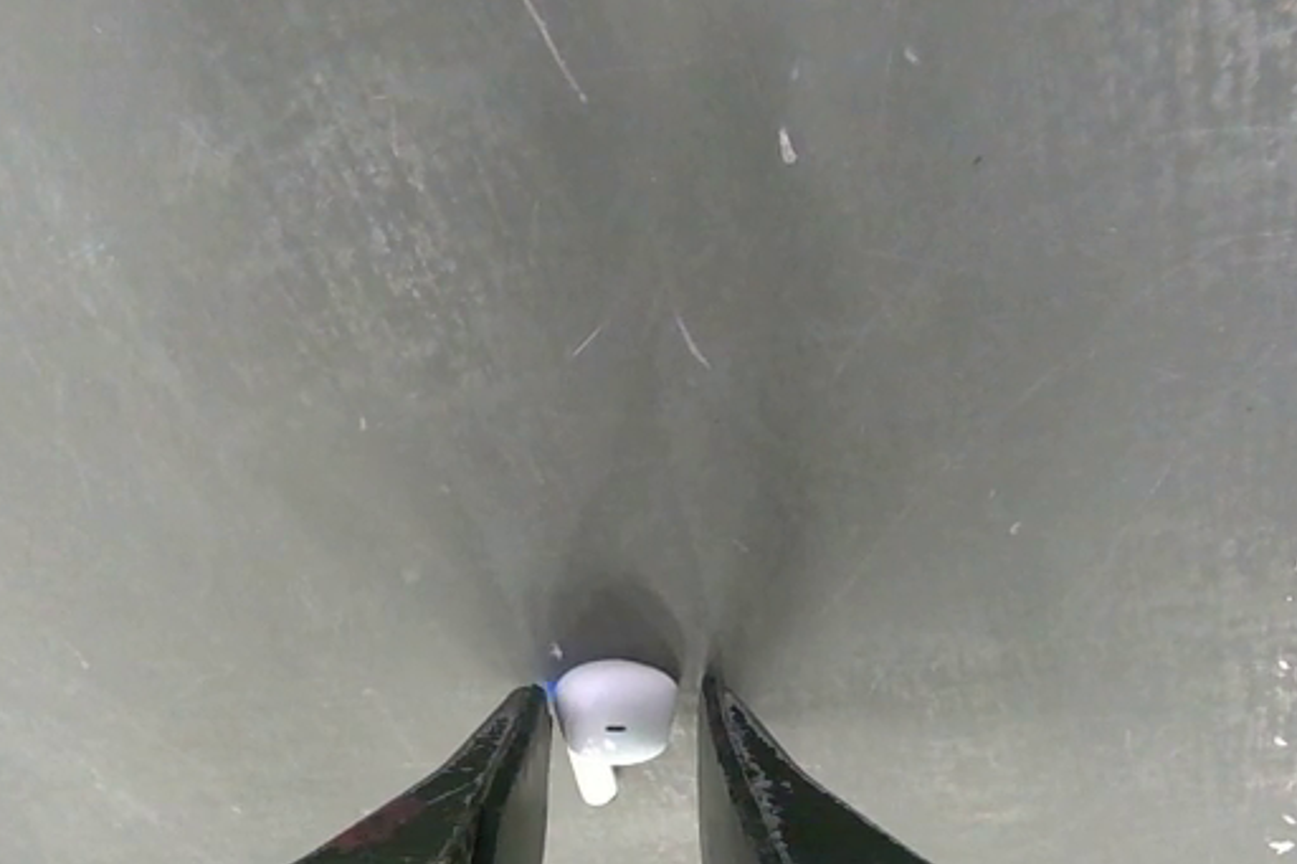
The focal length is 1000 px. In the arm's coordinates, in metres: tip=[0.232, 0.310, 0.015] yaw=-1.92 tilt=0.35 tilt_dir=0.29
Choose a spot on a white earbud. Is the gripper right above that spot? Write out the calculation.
White earbud: pixel (616, 705)
Spot straight below the gripper: (623, 702)
Error right in the image ≈ 0.000 m
Error up in the image ≈ 0.001 m
Image right, in the arm's axes = (cos(yaw), sin(yaw)) = (cos(-1.92), sin(-1.92)) = (-0.342, -0.940)
Image up, in the arm's axes = (-sin(yaw), cos(yaw)) = (0.940, -0.342)
Move = error right · image right + error up · image up = 0.000 · (-0.342, -0.940) + 0.001 · (0.940, -0.342) = (0.001, 0.000) m
New position = tip + move = (0.232, 0.310) + (0.001, 0.000) = (0.233, 0.310) m
Length of the move = √(0.001² + 0.000²) = 0.001 m
Lined up (within 0.02 m)? 0.001 < 0.02, so yes
